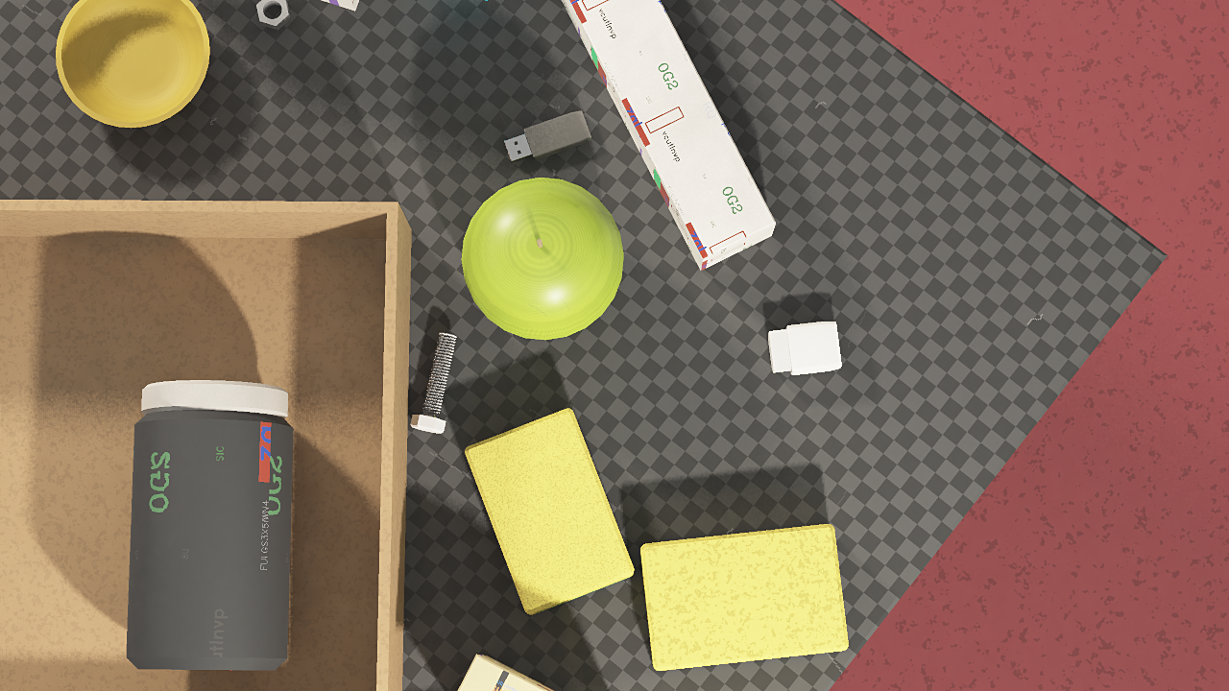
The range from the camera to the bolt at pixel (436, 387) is 1.24 metres.
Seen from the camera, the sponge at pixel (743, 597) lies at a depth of 1.21 metres.
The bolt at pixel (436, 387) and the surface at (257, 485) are 0.12 metres apart.
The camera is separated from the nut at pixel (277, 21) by 1.27 metres.
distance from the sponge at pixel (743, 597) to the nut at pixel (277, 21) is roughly 0.40 metres
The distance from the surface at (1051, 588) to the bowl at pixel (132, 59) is 1.01 metres.
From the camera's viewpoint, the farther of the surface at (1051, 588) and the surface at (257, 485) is the surface at (1051, 588).
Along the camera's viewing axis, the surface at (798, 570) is 1.21 metres out.
